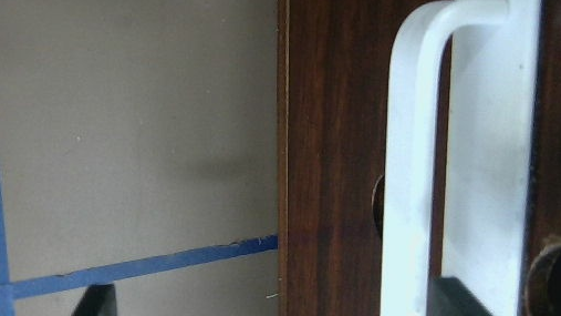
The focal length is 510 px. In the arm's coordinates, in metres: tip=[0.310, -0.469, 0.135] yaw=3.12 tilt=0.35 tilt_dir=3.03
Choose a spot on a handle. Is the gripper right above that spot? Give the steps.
Handle: at (490, 19)
Going straight down, the gripper lands at: (168, 178)
Error right in the picture ≈ 0.059 m
Error up in the picture ≈ 0.083 m
Picture right, in the arm's axes = (cos(yaw), sin(yaw)) = (cos(3.12), sin(3.12)) = (-1.000, 0.022)
Picture up, in the arm's axes = (-sin(yaw), cos(yaw)) = (-0.022, -1.000)
Move = error right · picture right + error up · picture up = 0.059 · (-1.000, 0.022) + 0.083 · (-0.022, -1.000) = (-0.061, -0.082) m
Target = tip + move = (0.310, -0.469) + (-0.061, -0.082) = (0.249, -0.551) m
Length of the move = √((-0.061)² + (-0.082)²) = 0.102 m
Lined up (within 0.02 m)? 0.102 ≥ 0.02, so no
